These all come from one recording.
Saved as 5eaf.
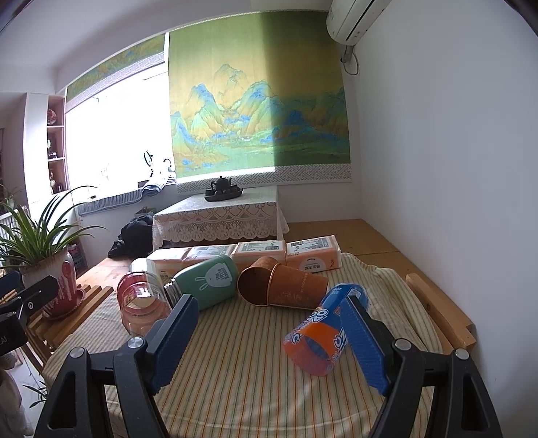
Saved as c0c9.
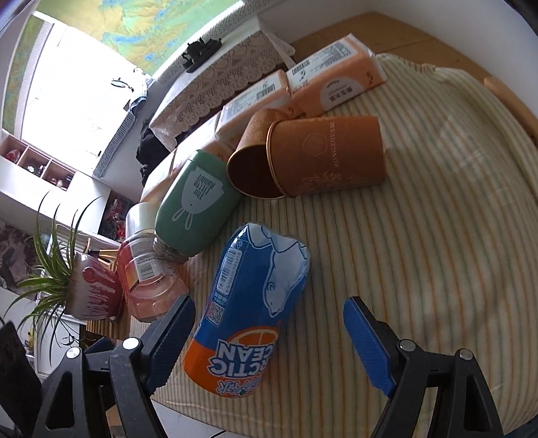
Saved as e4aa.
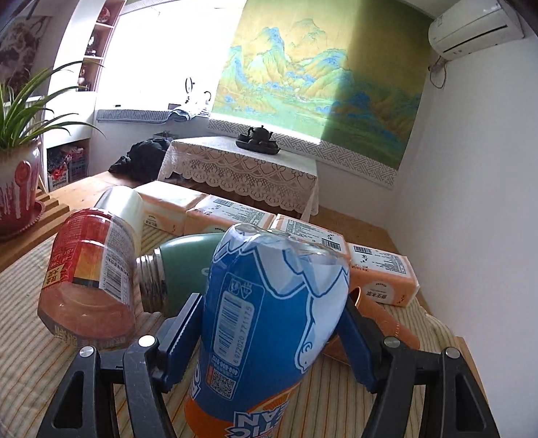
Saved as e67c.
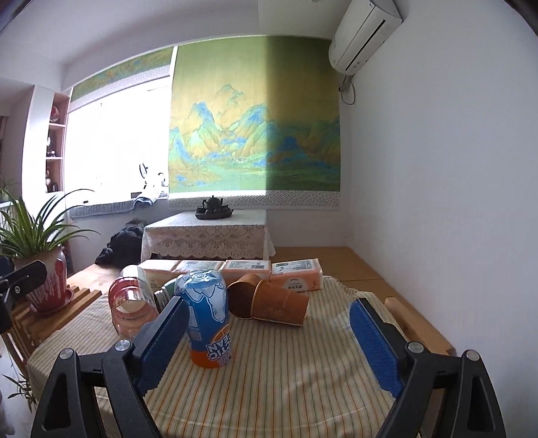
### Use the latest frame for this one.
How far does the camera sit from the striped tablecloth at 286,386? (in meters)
I'd say 0.2 m.

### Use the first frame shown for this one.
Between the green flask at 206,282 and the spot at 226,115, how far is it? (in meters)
It's about 1.6 m.

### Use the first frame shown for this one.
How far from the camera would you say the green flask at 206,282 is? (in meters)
It's 0.3 m away.

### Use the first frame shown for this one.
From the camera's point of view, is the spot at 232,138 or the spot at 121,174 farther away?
I'd go with the spot at 121,174.

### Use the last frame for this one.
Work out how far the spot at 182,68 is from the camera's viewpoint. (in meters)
Roughly 1.6 m from the viewpoint.

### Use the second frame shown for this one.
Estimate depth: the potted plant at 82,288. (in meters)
The camera is 0.3 m from the potted plant at 82,288.

